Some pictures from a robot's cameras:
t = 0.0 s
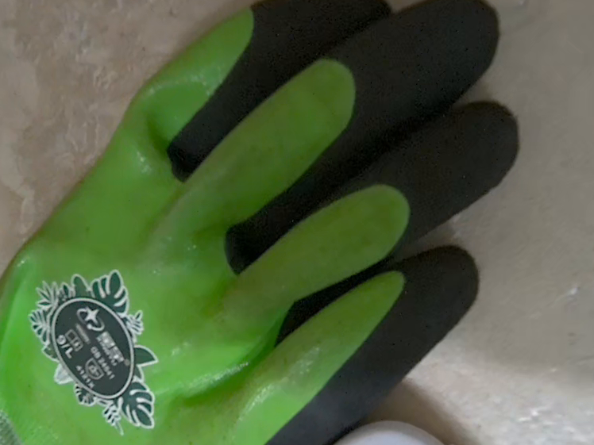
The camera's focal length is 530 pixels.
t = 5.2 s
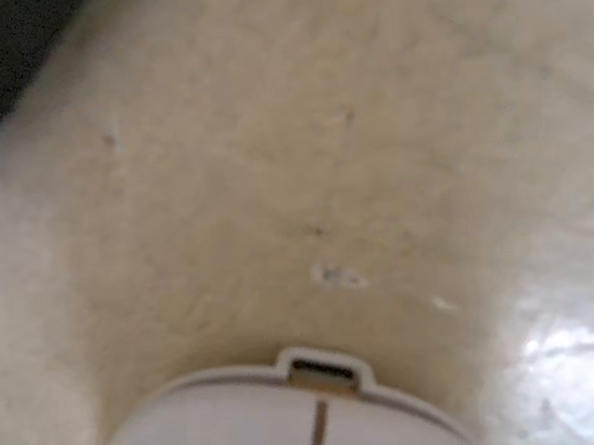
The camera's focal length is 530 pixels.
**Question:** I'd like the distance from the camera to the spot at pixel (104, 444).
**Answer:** about 0.081 m

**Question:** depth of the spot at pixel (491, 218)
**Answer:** about 0.064 m

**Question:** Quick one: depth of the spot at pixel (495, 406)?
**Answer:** about 0.074 m

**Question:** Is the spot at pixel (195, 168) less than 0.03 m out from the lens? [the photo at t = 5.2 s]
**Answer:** no

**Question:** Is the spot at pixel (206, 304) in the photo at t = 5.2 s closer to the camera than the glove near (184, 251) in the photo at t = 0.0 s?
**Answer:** yes

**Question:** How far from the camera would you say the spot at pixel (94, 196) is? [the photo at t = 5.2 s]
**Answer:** about 0.066 m

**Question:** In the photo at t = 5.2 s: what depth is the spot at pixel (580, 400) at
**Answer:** about 0.072 m

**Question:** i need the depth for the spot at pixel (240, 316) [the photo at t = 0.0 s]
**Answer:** about 0.129 m

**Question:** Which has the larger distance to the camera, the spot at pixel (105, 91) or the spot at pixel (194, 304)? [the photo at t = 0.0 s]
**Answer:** the spot at pixel (105, 91)

